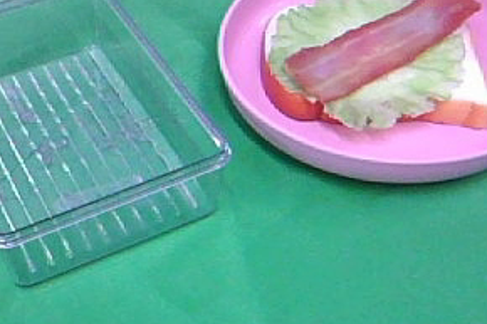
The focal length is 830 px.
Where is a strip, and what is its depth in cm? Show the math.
Position in the image: (331, 69)
Endpoints: (300, 83), (474, 0)
Size in the image = √((474 - 300)² + (83 - 0)²) = 193 px
Physical size ≈ 12.4 cm
Distance = focal length · physical size / size in the image = 830 · 12.4 / 193 = 53.3 cm
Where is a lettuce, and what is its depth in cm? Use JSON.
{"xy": [408, 93], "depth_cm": 49.2}
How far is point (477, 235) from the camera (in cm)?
45.2
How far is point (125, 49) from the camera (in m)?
0.525
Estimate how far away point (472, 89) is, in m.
0.492
